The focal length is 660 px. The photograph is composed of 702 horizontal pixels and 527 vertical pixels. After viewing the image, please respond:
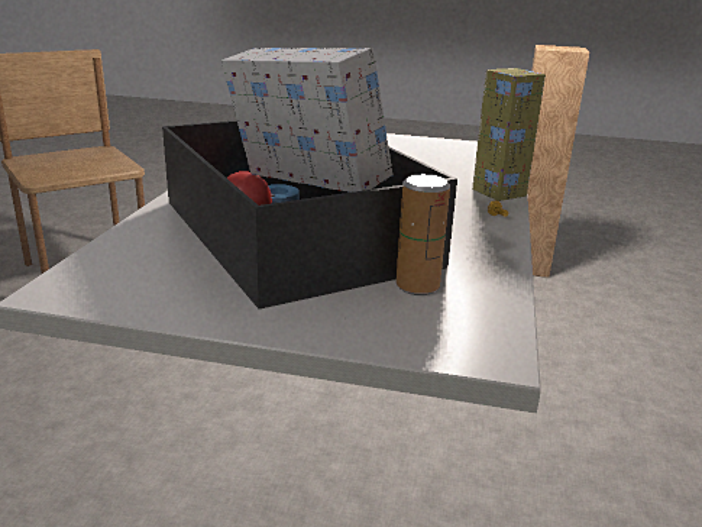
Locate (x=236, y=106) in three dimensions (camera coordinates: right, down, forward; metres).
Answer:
(-0.150, -0.207, 0.872)

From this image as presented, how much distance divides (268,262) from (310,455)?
118.9 cm

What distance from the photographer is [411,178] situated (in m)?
0.752

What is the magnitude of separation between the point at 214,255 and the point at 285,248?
0.169 meters

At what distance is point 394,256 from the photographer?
0.804 meters

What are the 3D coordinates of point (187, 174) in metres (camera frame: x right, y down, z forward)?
(-0.224, -0.122, 0.908)

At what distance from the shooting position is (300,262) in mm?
742

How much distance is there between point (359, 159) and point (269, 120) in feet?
0.470

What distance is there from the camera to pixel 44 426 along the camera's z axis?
1.861 m

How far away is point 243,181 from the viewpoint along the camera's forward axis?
90.7cm

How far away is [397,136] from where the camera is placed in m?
1.474

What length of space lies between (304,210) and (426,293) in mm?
177

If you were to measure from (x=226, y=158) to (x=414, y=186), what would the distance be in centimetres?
42.4

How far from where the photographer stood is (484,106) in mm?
1088

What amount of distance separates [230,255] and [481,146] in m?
0.516

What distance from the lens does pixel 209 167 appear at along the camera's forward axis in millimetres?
811

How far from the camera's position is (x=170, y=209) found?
39.93 inches

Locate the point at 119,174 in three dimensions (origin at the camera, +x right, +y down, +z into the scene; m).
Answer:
(-0.863, -0.334, 2.473)
